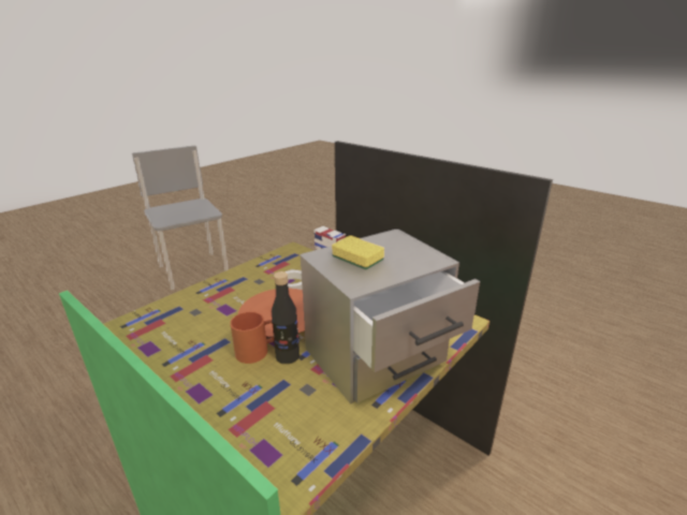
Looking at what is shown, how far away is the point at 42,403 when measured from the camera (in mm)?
1961

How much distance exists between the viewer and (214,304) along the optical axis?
1252mm

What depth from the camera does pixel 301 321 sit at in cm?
116.6

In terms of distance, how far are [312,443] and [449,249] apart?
0.884 metres

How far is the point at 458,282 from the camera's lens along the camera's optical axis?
894mm

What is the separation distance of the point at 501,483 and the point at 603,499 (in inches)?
14.02

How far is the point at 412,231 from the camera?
1561 mm

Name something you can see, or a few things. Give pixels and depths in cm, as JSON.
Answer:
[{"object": "sponge", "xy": [357, 252], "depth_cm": 88.7}, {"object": "bottle", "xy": [284, 322], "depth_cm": 96.0}, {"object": "mug", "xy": [249, 340], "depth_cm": 98.9}]

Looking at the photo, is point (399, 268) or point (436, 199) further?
point (436, 199)

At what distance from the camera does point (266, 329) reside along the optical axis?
112.8 centimetres

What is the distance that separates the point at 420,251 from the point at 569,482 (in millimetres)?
1275

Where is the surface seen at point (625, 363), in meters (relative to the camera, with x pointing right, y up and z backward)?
(1.461, -0.548, -2.185)

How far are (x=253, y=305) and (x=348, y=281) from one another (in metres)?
0.476

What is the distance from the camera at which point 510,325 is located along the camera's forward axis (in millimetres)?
1425

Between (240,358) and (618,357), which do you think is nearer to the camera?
(240,358)

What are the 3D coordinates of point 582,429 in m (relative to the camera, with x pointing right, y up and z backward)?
(1.028, -0.741, -1.813)

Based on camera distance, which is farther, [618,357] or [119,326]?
[618,357]

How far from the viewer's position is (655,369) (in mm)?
2141
